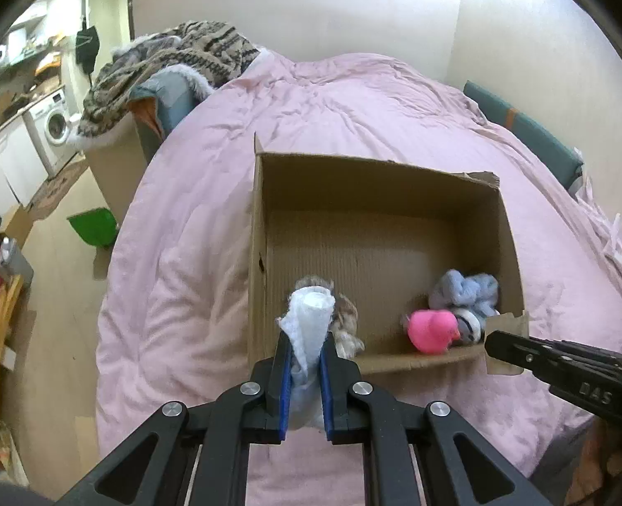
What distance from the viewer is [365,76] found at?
3.729ft

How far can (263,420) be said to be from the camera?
0.066 metres

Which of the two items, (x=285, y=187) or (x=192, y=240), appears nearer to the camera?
(x=285, y=187)

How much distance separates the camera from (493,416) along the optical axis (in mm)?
192

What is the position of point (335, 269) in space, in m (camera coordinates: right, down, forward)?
(0.028, 0.019, 0.296)

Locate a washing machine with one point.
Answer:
(56, 127)

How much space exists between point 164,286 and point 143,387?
130 mm

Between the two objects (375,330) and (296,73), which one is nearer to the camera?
(375,330)

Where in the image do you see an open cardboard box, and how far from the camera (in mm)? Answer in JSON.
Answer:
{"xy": [374, 185], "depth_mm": 263}

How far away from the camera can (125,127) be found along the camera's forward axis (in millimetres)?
485

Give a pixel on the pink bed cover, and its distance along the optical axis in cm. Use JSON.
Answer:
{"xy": [349, 106], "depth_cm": 84.5}

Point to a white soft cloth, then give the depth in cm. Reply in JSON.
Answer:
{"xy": [310, 325], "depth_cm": 9.7}

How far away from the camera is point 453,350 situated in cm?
21.1

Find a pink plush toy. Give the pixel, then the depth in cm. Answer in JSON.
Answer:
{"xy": [432, 330], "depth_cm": 20.5}

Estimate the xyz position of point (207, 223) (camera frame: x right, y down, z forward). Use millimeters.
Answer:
(-149, -44, 348)

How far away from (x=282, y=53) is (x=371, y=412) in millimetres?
1753

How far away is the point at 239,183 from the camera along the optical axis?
1.361 ft

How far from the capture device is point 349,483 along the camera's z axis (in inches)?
6.46

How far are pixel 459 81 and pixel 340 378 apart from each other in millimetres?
2137

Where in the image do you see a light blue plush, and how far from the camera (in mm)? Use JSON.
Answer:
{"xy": [465, 290], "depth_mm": 242}

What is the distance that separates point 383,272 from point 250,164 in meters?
0.320

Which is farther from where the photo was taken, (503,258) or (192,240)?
(192,240)

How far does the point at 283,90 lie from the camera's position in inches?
32.67
